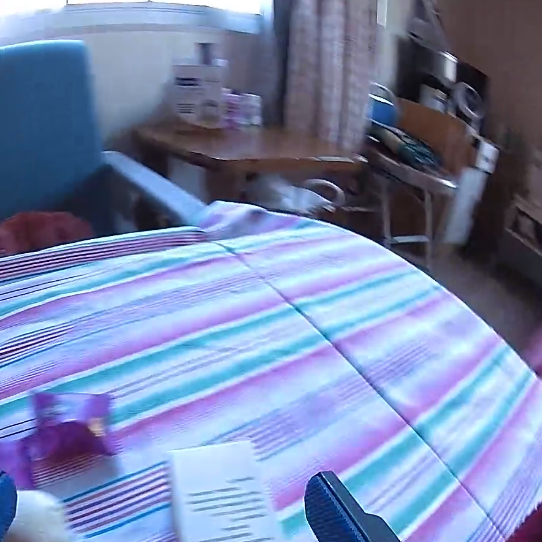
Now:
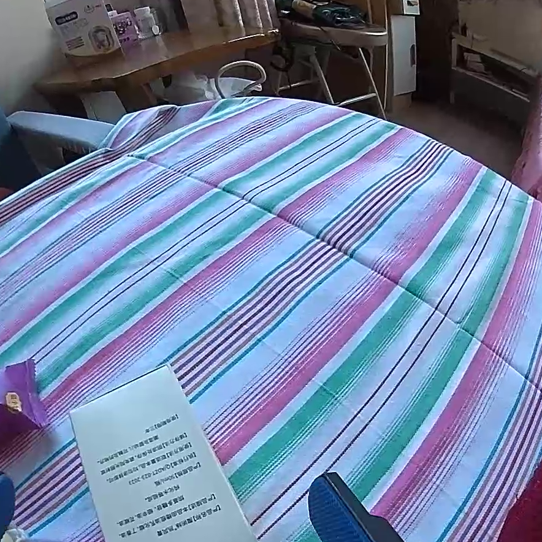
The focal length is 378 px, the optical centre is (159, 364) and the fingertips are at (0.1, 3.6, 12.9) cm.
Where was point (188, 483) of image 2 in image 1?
[255, 525]
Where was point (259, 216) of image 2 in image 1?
[317, 340]
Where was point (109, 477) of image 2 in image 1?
[194, 508]
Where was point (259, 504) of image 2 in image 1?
out of view
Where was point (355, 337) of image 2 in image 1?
[371, 456]
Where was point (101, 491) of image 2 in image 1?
[187, 517]
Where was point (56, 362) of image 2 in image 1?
[130, 405]
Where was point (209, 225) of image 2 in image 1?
[277, 334]
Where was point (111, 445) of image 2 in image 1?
[201, 485]
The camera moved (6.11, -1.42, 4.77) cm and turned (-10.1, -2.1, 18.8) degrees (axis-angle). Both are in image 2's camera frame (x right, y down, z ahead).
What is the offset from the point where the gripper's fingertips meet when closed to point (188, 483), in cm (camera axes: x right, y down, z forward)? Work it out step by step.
In image 1: (255, 525)
Lens distortion: too large to triangulate
Estimated depth: about 13.1 cm
Right of the camera: about 1.0 cm
Down from the camera: about 4.3 cm
Offset = (right, down, depth) - fingertips = (1.0, 4.3, 13.1) - (0.1, 3.6, 12.9) = (0.9, 0.7, 0.2) cm
Would the fingertips close on that exact spot? yes
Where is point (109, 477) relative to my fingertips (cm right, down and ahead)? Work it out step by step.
In image 1: (194, 508)
Lens distortion: small
Corrected for the turn = (194, 508) rotated by (10.1, 2.1, -18.8) degrees = (238, 417)
Disparity in x = 238 - 109 = 129 px
Pixels from centre = 238 - 159 = 79 px
Depth = (focal length * move right - pixels from centre * move ahead) / disparity = (378 * 6.11 - 79 * 4.77) / 129 = (2309.58 - 376.83) / 129 = 1932.75 / 129 = 15.0 cm
Right of the camera: about -2.1 cm
Down from the camera: about 4.7 cm
Offset = (right, down, depth) - fingertips = (-2.1, 4.7, 15.0) - (0.1, 3.6, 12.9) = (-2.2, 1.1, 2.1) cm
Would the fingertips close on that exact spot? no
